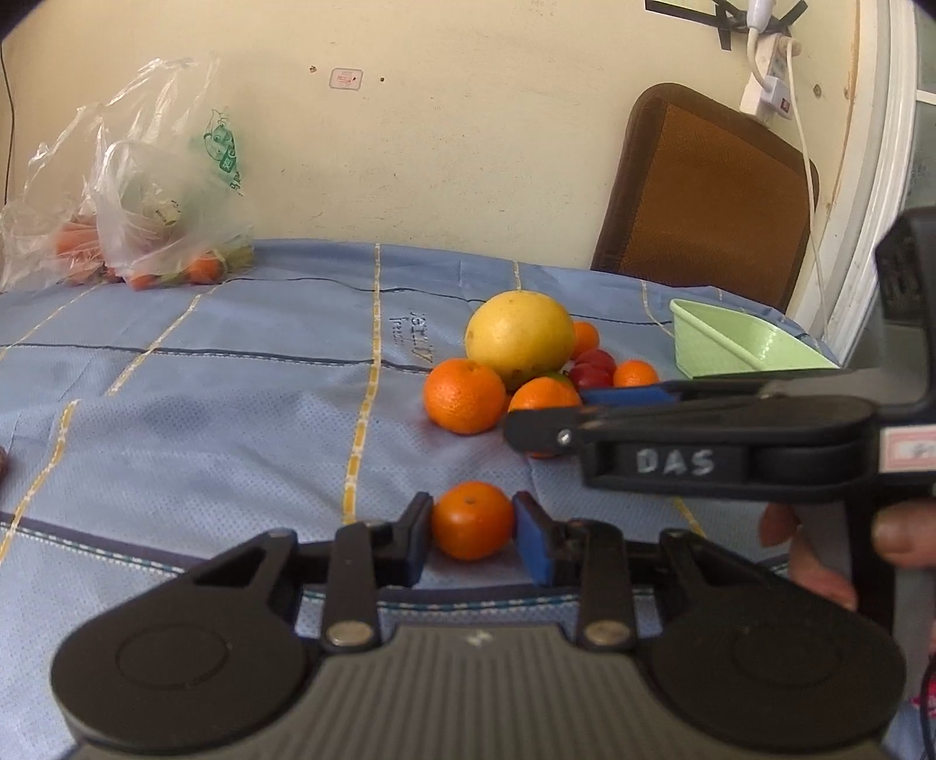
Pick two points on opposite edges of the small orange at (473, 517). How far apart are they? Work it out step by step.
True span ≈ 2.8 cm
Endpoints: (473, 480), (473, 562)
Span in pixels = 562 - 480 = 82 px
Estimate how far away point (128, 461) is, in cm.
15.1
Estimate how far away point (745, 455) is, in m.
0.09
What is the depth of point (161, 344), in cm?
23.7
